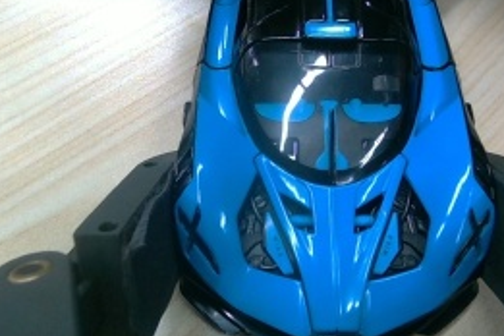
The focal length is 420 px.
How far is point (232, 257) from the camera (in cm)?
7.5
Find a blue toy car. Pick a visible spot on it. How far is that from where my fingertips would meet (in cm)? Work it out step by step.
Where the fingertips would meet: at (322, 180), depth: about 11.4 cm
Blue toy car: at (333, 188), depth: about 7.9 cm
Forward = object depth - fingertip depth = 7.9 - 11.4 = -3.5 cm
Right of the fingertips: about -0.1 cm
Down from the fingertips: about -0.1 cm
Distance = sqrt(forward^2 + right^2 + down^2) = sqrt((-3.5)^2 + (-0.1)^2 + (-0.1)^2) = 3.5 cm
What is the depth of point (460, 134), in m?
0.08
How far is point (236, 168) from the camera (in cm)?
8.1
